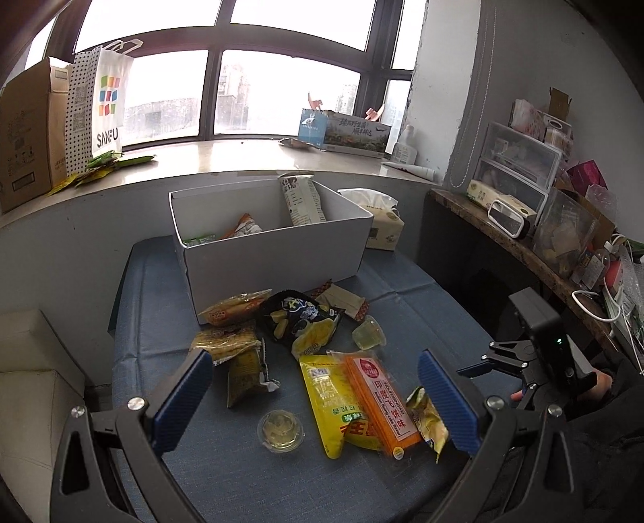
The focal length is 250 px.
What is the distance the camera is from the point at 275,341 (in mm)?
309

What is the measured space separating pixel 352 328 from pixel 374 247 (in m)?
0.251

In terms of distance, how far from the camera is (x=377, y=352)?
1.053 ft

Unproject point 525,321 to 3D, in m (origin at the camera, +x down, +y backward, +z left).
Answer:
(0.041, -0.173, -0.200)

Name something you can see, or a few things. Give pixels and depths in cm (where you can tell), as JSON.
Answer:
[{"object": "green pack", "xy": [199, 240]}, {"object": "orange bag", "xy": [243, 227], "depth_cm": 41.9}, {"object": "tall pack", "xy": [302, 198], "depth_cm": 44.8}, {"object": "white box", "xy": [278, 257], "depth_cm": 31.7}]

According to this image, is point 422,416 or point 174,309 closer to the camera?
point 422,416

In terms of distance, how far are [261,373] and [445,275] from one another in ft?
3.913

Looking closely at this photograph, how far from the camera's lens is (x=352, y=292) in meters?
0.385

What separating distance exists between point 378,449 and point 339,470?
45 mm

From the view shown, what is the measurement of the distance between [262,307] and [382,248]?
35.4cm

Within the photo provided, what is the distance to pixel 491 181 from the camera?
2.466 feet

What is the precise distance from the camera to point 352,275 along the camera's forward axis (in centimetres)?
44.8

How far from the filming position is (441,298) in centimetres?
44.2

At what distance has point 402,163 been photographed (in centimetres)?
83.7

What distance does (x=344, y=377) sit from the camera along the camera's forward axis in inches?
10.22

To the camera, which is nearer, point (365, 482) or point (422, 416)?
point (365, 482)

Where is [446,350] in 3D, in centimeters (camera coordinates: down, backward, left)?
(11.1, -33.7, -19.9)

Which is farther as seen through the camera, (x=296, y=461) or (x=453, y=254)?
(x=453, y=254)
